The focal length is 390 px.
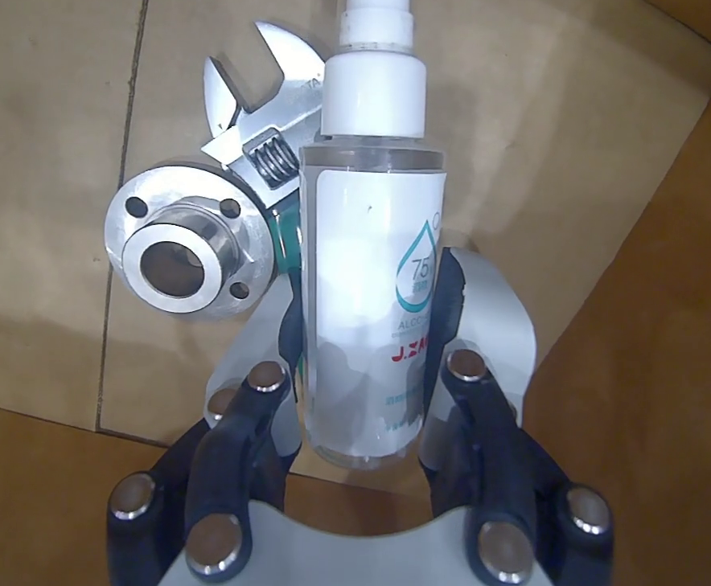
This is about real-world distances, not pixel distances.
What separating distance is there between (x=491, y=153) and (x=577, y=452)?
114 mm

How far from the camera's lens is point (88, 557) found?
0.136 metres

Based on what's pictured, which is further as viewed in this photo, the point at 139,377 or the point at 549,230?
the point at 139,377

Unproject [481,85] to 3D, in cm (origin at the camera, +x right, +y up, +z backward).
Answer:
(3.8, 6.4, -11.3)

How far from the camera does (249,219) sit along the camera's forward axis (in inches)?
5.00

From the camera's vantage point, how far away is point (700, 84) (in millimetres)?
119

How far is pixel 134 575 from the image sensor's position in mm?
62

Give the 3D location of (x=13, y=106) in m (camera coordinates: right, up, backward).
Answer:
(-0.104, 0.056, -0.111)

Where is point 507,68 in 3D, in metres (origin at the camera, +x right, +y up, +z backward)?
(0.045, 0.068, -0.111)

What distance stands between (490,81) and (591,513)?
0.114 meters

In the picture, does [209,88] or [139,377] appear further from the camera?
[139,377]

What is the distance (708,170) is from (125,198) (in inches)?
7.72

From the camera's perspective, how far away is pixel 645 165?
0.423ft

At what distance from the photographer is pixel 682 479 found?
0.106m

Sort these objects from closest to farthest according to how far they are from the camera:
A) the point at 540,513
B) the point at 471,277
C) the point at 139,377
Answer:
the point at 540,513 → the point at 471,277 → the point at 139,377

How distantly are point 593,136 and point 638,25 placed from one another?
3.6 cm

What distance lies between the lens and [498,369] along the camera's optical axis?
9.1 cm

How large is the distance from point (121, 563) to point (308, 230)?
0.077 m

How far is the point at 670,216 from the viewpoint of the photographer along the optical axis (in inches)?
5.06

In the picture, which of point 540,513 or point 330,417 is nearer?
point 540,513

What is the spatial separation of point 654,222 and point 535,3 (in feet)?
0.287

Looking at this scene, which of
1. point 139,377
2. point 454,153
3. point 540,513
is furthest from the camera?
point 139,377

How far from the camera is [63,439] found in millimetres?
165
